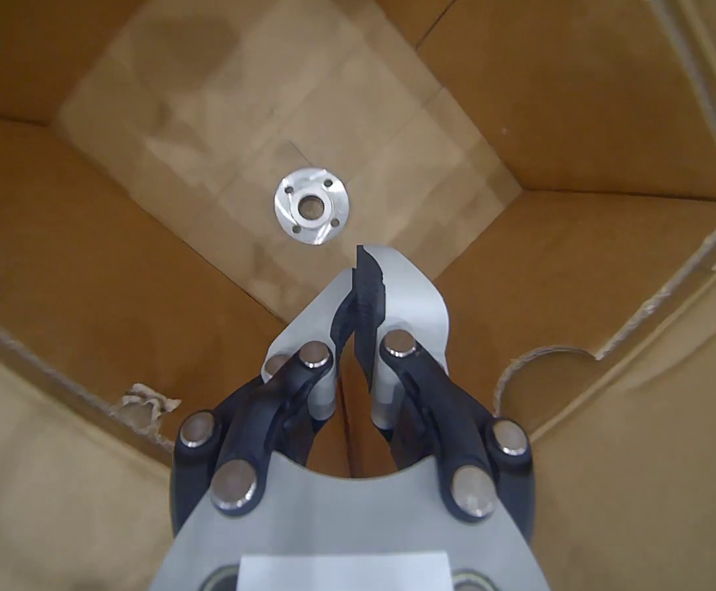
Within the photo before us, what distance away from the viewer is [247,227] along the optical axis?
9.50 inches

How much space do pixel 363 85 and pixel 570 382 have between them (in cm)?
22.5

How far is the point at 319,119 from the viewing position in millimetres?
220

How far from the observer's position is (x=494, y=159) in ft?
0.799

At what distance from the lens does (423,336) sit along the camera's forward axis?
95 mm

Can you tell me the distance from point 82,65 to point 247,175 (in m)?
0.122

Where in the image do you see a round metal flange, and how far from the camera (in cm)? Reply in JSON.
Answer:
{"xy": [310, 203], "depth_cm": 23.8}

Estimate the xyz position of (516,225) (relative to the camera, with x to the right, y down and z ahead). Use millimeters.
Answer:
(118, -52, 233)

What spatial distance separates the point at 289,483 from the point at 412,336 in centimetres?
4.6

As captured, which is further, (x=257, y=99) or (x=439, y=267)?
(x=439, y=267)

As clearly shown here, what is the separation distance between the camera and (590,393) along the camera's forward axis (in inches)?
5.29

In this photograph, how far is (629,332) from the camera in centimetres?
13.3

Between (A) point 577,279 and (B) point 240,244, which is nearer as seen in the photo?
(A) point 577,279

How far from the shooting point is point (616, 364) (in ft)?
0.431

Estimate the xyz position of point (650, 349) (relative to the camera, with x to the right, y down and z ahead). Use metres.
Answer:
(0.123, 0.023, 0.127)

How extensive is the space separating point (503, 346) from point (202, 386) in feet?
0.516

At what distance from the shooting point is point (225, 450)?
6.6cm

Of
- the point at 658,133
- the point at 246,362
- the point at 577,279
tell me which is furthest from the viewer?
the point at 246,362
